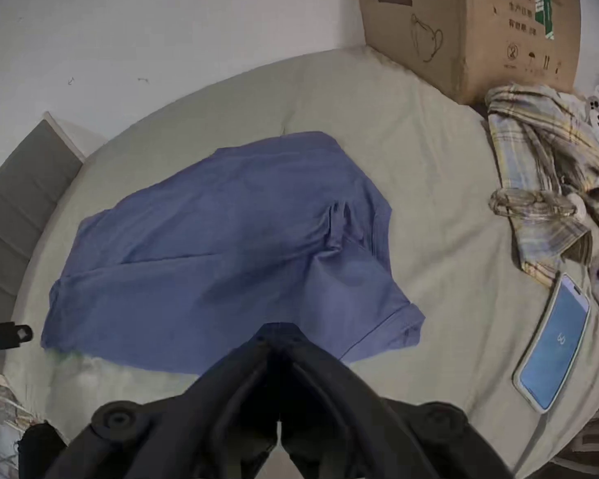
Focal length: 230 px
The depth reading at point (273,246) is 10 in.
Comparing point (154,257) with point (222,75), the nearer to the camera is point (154,257).
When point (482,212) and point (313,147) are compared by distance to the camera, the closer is point (482,212).
